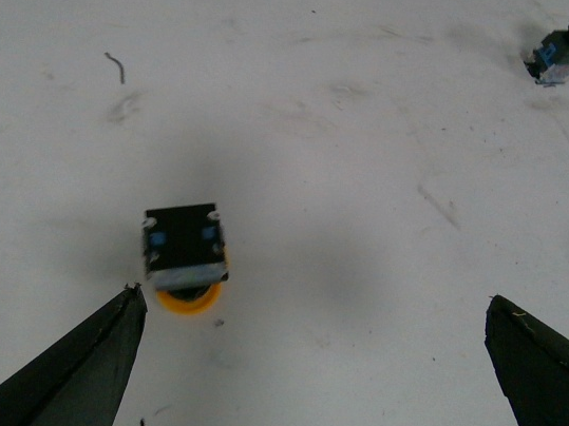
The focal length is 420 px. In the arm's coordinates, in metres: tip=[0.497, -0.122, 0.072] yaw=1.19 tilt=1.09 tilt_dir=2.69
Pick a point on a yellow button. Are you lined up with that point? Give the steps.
Yellow button: at (184, 252)
Spot straight below the gripper: (248, 387)
Gap right in the picture ≈ -0.036 m
Gap up in the picture ≈ 0.043 m
Picture right, in the arm's axes = (cos(yaw), sin(yaw)) = (cos(1.19), sin(1.19)) = (0.372, 0.928)
Picture up, in the arm's axes = (-sin(yaw), cos(yaw)) = (-0.928, 0.372)
Move = gap right * picture right + gap up * picture up = -0.036 * (0.372, 0.928) + 0.043 * (-0.928, 0.372) = (-0.053, -0.017) m
Goal = tip + move = (0.497, -0.122) + (-0.053, -0.017) = (0.444, -0.139) m
Length of the move = sqrt((-0.053)^2 + (-0.017)^2) = 0.056 m
Lined up (within 0.02 m)? 0.056 >= 0.02, so no
